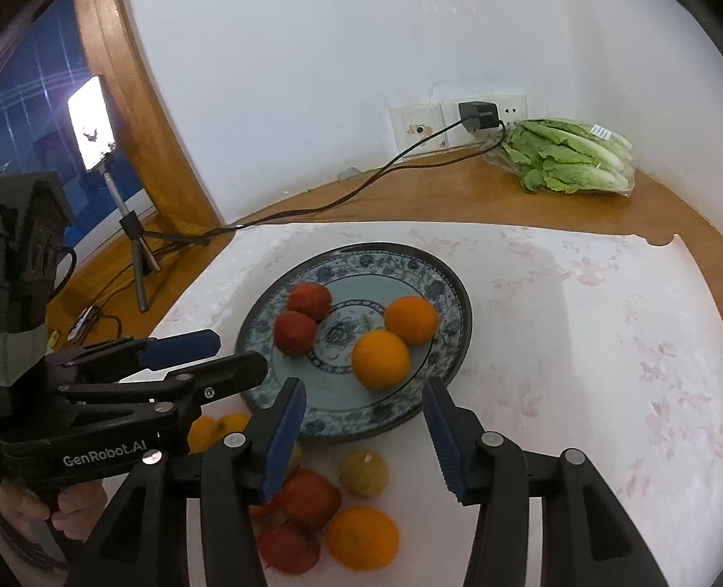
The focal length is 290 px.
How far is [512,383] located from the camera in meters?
0.154

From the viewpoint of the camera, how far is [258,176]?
1.430 feet

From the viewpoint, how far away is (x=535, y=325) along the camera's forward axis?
17.6cm

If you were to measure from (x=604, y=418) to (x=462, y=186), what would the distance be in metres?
0.316

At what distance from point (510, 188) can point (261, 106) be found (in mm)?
375

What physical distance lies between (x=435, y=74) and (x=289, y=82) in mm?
229

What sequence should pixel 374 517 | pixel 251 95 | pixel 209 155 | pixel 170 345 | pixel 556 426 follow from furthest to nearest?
pixel 209 155, pixel 251 95, pixel 170 345, pixel 556 426, pixel 374 517

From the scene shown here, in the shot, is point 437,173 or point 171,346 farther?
point 437,173

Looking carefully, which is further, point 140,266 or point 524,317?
point 140,266

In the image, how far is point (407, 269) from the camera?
0.236m

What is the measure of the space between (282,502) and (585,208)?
396 mm

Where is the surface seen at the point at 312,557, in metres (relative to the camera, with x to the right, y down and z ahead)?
(-0.024, 0.125, 0.095)

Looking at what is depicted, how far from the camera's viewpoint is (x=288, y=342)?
19.3 centimetres

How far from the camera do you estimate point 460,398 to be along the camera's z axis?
0.518ft

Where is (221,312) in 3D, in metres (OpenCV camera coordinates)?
(-0.146, 0.018, 0.279)

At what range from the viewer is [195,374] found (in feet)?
0.355

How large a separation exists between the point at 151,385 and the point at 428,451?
0.461 feet

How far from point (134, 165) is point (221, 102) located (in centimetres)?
17.9

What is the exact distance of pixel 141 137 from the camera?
314 millimetres

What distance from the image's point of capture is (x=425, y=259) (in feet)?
0.746

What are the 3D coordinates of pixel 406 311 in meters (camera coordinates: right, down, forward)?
(0.027, 0.011, 0.178)

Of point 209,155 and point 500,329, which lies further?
point 209,155

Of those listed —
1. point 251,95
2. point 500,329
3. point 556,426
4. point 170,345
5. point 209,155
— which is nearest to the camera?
point 556,426
